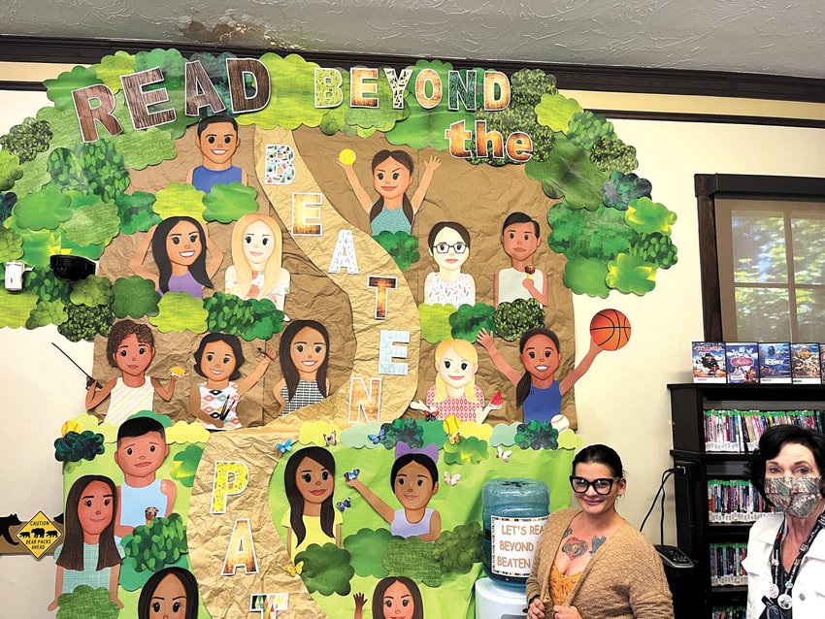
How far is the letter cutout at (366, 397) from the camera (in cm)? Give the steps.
Edge pixels: (361, 377), (361, 422)
True span: about 22.0 cm
Span in the image = 422 - 377 = 45 px
Focal length: about 640 px
Depth = focal length * true span / span in the image = 640 * 22.0 / 45 = 312.9 cm
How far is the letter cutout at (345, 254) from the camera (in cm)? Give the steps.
Edge pixels: (347, 229), (347, 273)
True span: about 21.9 cm
Span in the image = 273 - 229 = 44 px
Depth = focal length * true span / span in the image = 640 * 21.9 / 44 = 318.5 cm
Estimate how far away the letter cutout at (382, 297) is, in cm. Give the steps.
Edge pixels: (381, 275), (381, 320)
True span: about 22.4 cm
Span in the image = 320 - 275 = 45 px
Depth = focal length * true span / span in the image = 640 * 22.4 / 45 = 318.6 cm
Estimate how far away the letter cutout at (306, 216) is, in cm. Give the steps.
Edge pixels: (306, 192), (306, 236)
True span: about 21.8 cm
Span in the image = 236 - 192 = 44 px
Depth = focal length * true span / span in the image = 640 * 21.8 / 44 = 317.1 cm
